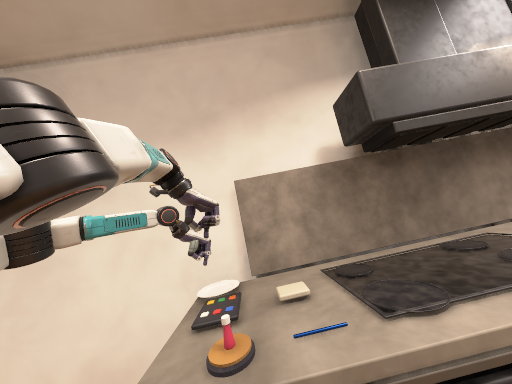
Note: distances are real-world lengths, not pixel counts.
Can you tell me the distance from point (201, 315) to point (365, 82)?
3.987 ft

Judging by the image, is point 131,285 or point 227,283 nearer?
point 227,283

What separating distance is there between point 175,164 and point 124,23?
58.90 inches

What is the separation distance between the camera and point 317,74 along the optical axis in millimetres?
1419

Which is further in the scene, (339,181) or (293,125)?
(293,125)

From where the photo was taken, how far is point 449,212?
1.215 meters

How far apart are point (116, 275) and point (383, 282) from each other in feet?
4.766

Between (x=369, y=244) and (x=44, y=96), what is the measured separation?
4.649 ft

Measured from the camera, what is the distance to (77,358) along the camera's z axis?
3.606 ft

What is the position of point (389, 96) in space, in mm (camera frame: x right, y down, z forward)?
(628, -449, 869)

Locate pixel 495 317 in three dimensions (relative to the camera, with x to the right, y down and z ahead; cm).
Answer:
(54.5, 28.6, 42.1)

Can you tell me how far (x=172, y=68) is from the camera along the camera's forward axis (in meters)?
1.400

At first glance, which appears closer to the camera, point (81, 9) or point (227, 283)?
point (227, 283)

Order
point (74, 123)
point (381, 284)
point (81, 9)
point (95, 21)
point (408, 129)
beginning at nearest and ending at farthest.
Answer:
point (74, 123)
point (381, 284)
point (408, 129)
point (81, 9)
point (95, 21)

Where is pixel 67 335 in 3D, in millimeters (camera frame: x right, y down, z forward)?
(-1139, 867, 1116)

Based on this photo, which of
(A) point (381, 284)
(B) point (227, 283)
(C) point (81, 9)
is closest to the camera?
(A) point (381, 284)

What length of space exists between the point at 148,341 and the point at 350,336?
4.061 feet

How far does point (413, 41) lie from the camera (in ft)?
3.435

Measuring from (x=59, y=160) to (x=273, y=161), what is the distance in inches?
47.95

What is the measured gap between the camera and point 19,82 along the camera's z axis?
0.135 metres

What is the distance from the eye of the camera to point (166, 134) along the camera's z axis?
1.320 m

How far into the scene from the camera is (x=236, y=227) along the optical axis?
1.234 m

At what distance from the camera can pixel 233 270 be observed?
1193 millimetres
